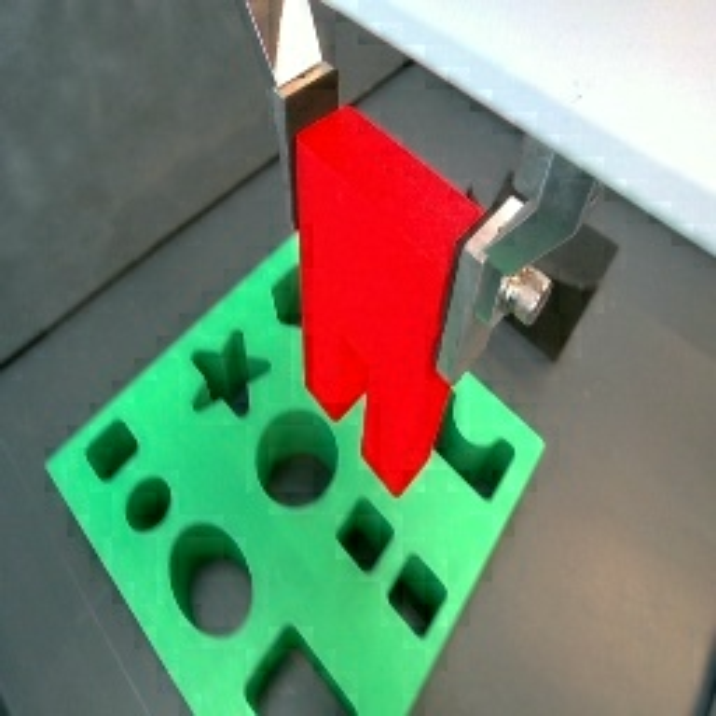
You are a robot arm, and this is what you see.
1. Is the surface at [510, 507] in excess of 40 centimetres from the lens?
no
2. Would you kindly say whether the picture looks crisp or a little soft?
It looks a little soft.
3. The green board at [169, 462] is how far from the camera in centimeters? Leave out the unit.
27.4
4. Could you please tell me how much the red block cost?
Sorry, the photo can't show its price.
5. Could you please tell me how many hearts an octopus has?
An octopus has three hearts.
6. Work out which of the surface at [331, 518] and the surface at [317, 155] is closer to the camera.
surface at [317, 155]
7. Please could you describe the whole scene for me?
Two metal gripper fingers hold a red block with two prongs above a green board with cut-out holes of various shapes, including a star, circles and squares. The board rests on a dark grey surface, and a pale, smooth surface fills the upper right corner.
